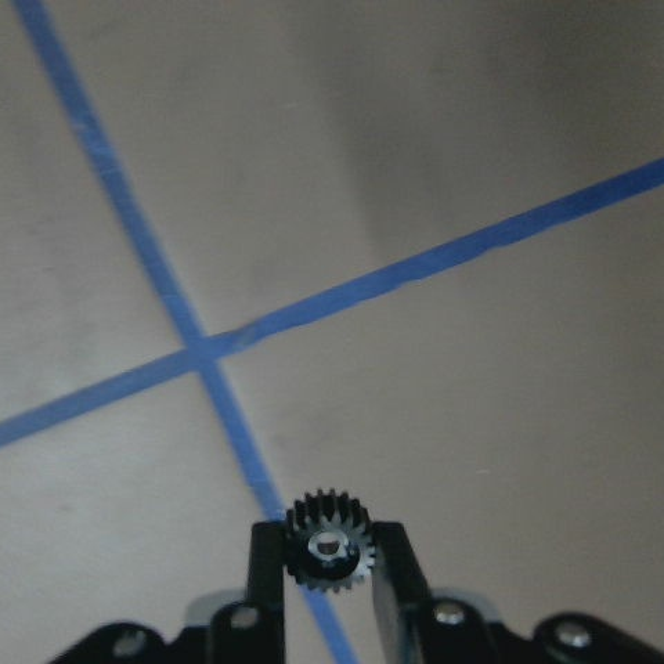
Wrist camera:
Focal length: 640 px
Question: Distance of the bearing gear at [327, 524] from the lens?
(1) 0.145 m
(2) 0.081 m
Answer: 1

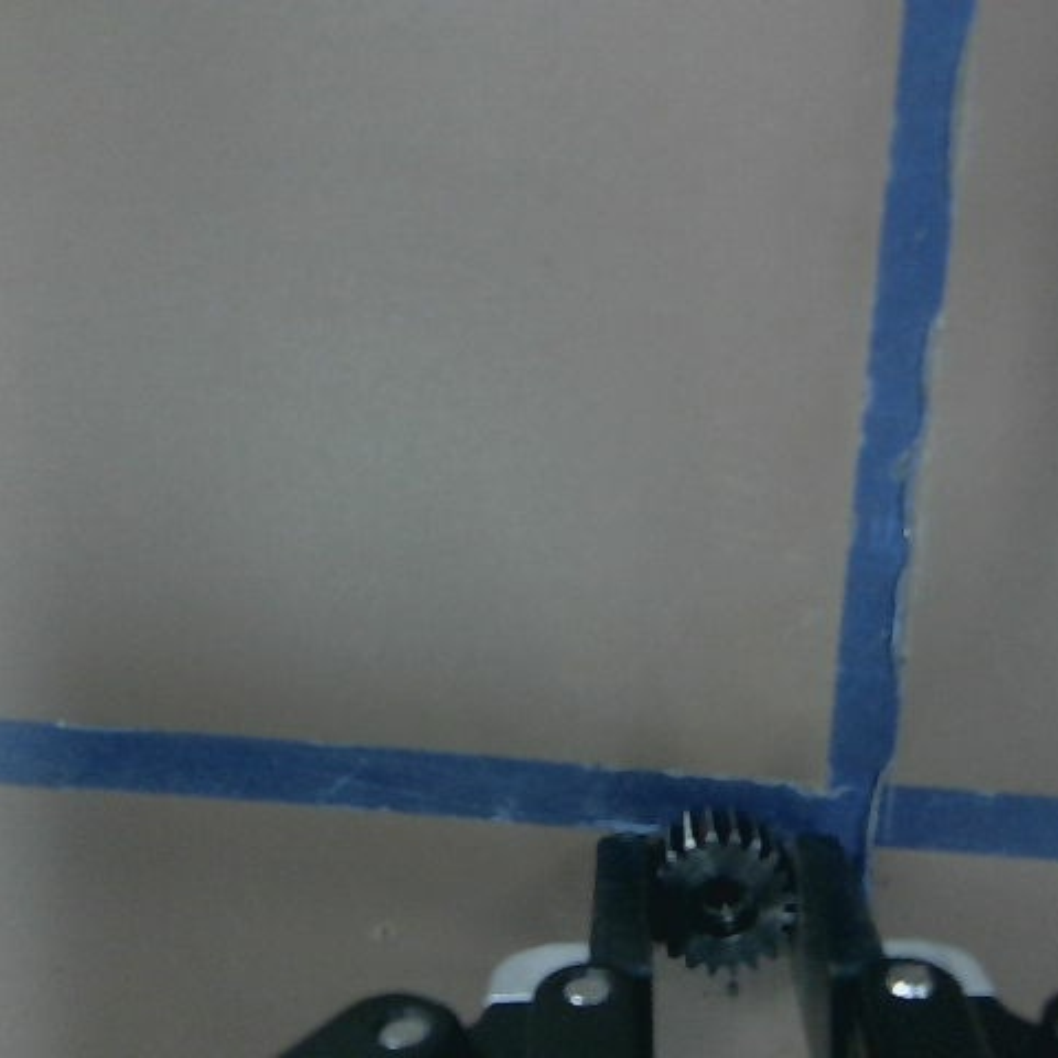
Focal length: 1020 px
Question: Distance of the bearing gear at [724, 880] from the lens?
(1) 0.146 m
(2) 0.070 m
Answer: 1

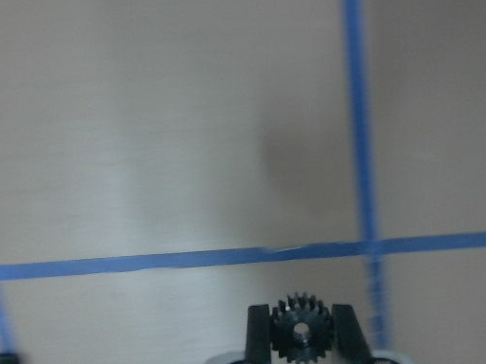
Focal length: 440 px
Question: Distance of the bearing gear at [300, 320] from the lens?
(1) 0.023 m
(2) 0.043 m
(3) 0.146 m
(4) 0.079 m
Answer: 3

